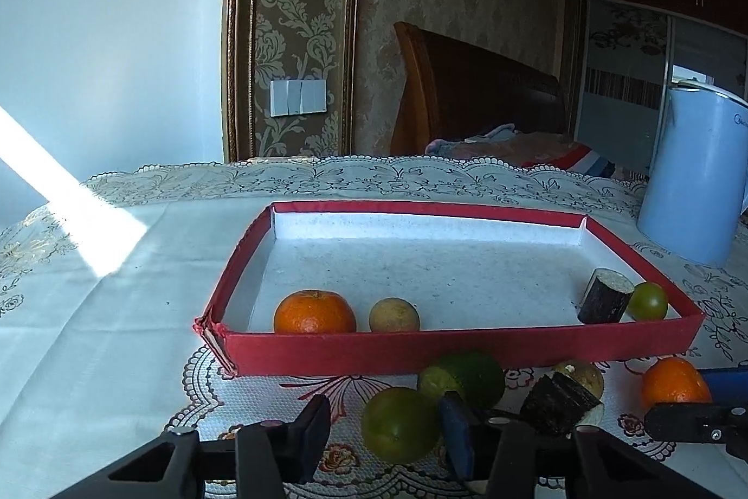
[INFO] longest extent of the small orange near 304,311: 40 mm
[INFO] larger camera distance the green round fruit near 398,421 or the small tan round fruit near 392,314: The small tan round fruit
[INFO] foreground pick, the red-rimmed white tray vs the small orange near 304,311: The small orange
